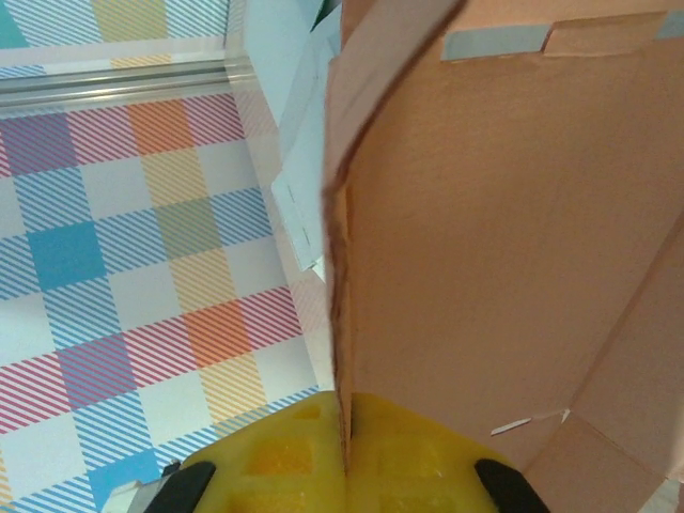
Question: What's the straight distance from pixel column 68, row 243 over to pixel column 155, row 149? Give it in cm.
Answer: 19.4

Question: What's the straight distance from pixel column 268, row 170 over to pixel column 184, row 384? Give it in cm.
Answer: 34.5

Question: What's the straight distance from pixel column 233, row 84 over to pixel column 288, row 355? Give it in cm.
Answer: 43.5

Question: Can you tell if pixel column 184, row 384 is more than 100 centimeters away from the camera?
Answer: no

